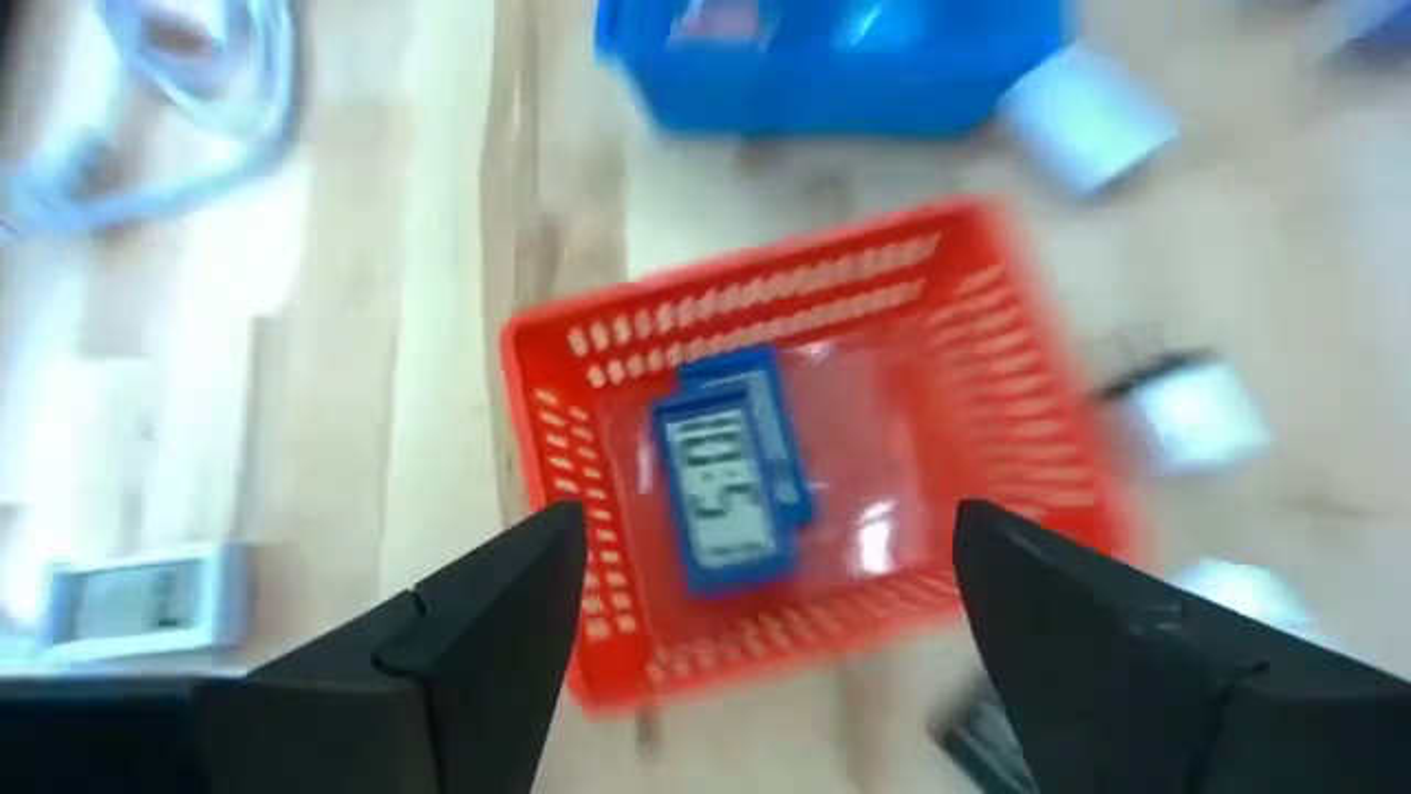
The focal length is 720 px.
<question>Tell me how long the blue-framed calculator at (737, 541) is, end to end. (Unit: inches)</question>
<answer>about 2.5 inches</answer>
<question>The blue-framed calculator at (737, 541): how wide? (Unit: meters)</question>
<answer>about 0.030 meters</answer>
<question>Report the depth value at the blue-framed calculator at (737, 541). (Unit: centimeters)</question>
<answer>about 21.2 centimeters</answer>
